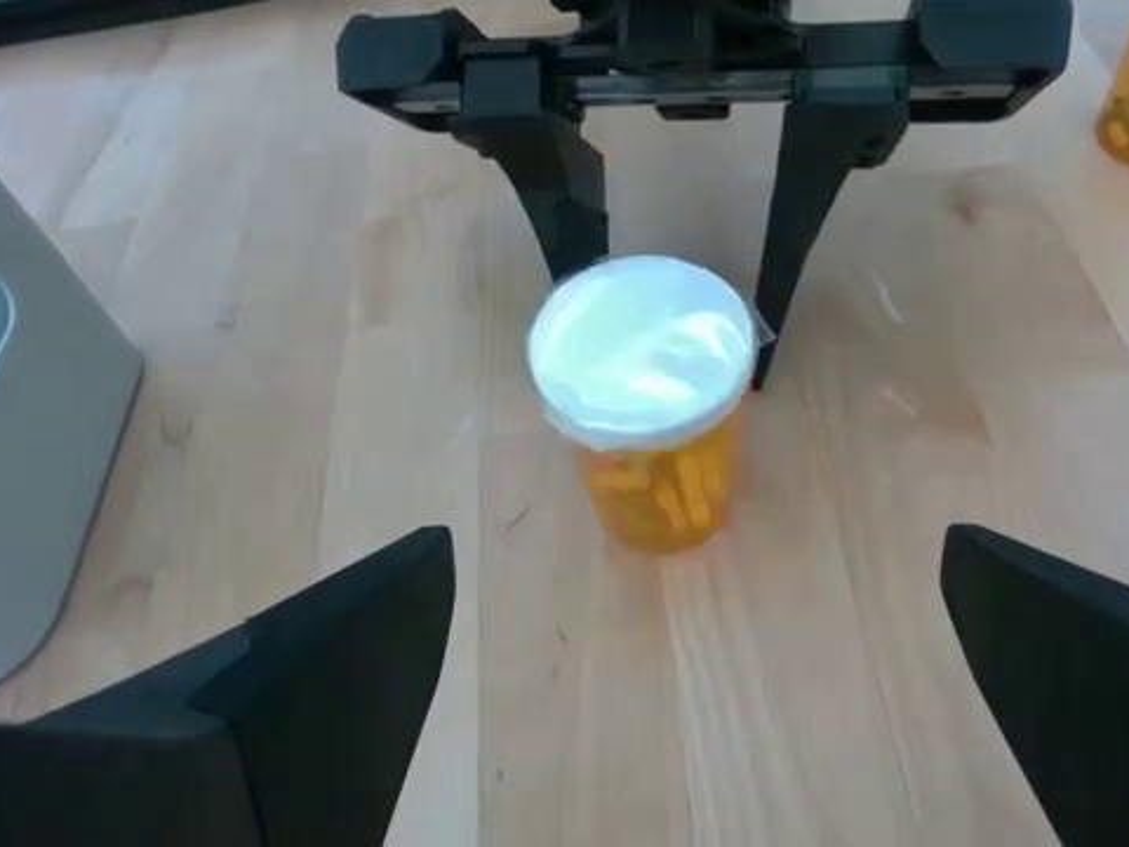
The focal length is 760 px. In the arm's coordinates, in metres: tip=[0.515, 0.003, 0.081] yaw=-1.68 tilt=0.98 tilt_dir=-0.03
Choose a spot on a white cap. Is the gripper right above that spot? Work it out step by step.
White cap: pixel (640, 337)
Going straight down, the gripper lands at: (723, 719)
Offset right in the picture ≈ -0.010 m
Offset up in the picture ≈ 0.057 m
Picture right, in the arm's axes = (cos(yaw), sin(yaw)) = (cos(-1.68), sin(-1.68)) = (-0.109, -0.994)
Picture up, in the arm's axes = (-sin(yaw), cos(yaw)) = (0.994, -0.109)
Move = offset right · picture right + offset up · picture up = -0.010 · (-0.109, -0.994) + 0.057 · (0.994, -0.109) = (0.058, 0.004) m
Target = tip + move = (0.515, 0.003) + (0.058, 0.004) = (0.573, 0.007) m
Distance to move = √(0.058² + 0.004²) = 0.058 m
Lined up (within 0.02 m)? 0.058 ≥ 0.02, so no
